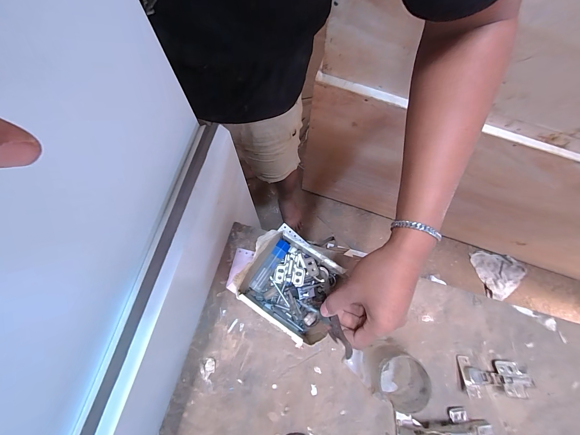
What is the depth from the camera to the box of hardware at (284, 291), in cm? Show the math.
Edge pixels: (252, 261), (334, 322)
Physical size across the view ≈ 16.8 cm
Apparent size = sqrt((334 - 252)^2 + (322 - 261)^2) = 102 px
Focal length ≈ 250 px
Distance = focal length * physical size / apparent size = 250 * 16.8 / 102 = 41.2 cm
